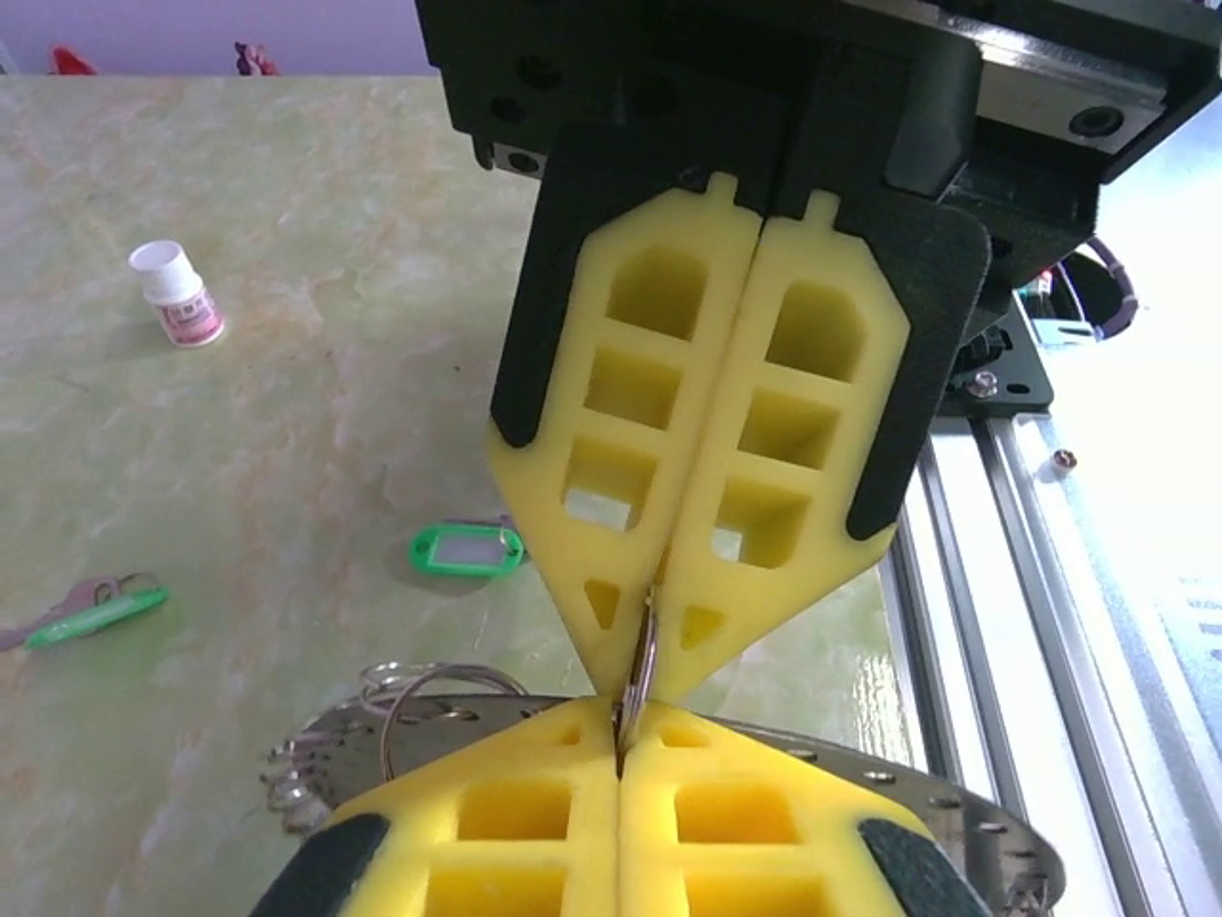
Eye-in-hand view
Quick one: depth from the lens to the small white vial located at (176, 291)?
380mm
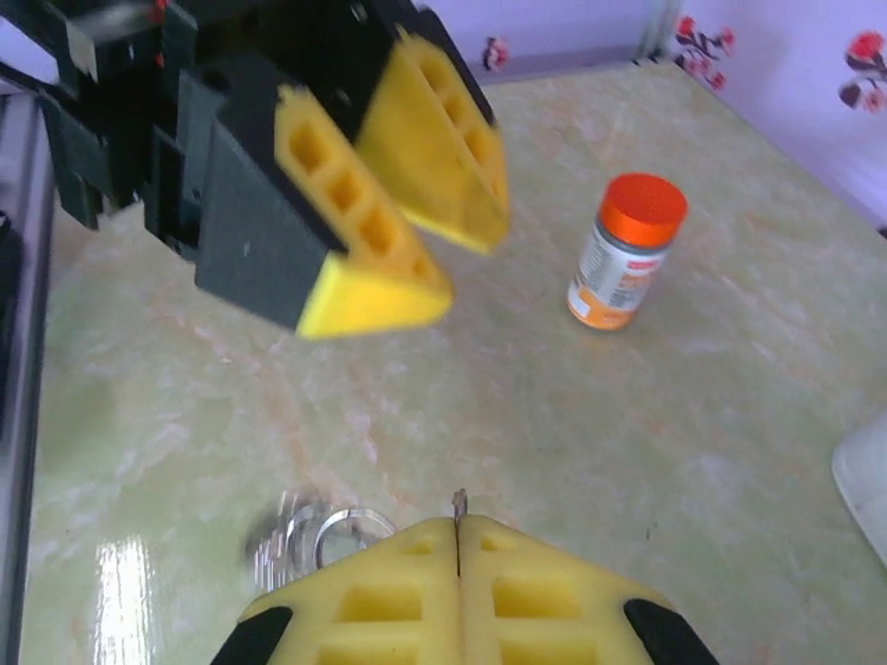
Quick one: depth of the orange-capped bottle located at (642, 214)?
328mm
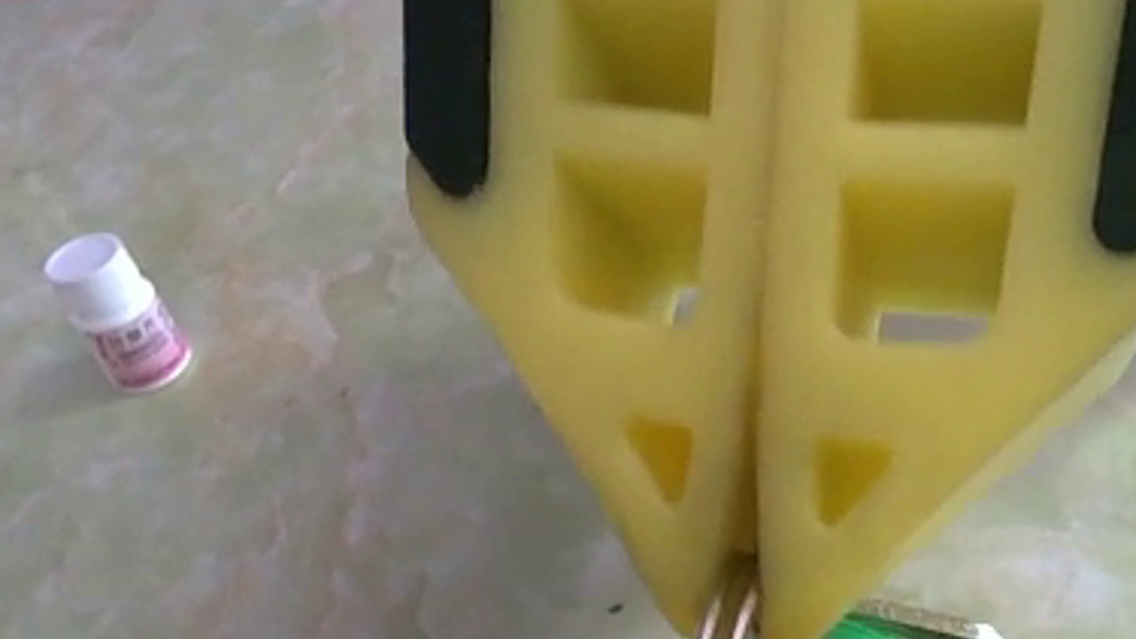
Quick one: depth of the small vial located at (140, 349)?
406mm
